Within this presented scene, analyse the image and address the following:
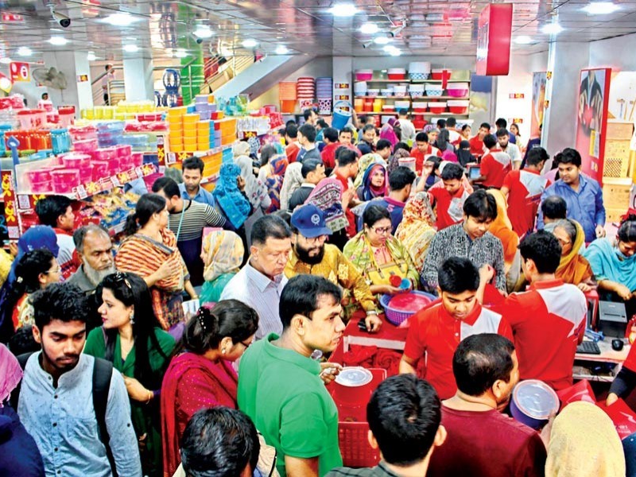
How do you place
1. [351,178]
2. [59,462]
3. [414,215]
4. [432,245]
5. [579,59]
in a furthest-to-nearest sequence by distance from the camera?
[579,59] > [351,178] > [414,215] > [432,245] > [59,462]

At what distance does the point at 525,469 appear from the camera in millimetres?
1939

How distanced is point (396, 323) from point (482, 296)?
1.86 feet

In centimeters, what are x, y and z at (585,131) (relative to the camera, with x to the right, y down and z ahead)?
(518, -207, 1117)

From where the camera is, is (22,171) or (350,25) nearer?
(22,171)

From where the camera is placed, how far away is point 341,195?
19.2 feet

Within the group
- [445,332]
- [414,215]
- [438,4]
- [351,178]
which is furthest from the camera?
[351,178]

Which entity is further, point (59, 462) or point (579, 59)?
point (579, 59)

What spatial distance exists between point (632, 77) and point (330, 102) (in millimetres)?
9121

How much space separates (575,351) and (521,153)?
361 inches

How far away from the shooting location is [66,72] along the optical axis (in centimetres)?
1364

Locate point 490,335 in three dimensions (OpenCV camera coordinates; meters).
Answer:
(0.68, 0.38, 2.27)

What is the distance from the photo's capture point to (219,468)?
5.22ft

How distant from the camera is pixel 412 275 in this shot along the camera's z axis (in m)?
4.18

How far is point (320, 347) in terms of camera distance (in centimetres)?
230

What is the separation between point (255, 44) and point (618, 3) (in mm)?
8308

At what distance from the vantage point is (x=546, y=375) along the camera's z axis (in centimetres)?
319

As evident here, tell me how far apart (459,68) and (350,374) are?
1637cm

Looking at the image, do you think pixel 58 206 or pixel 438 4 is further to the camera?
pixel 438 4

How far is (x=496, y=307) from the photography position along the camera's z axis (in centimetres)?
325

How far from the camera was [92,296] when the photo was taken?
122 inches

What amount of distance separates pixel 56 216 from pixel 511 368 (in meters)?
3.85

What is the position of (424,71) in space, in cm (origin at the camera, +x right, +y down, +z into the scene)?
(312, -490, 1698)
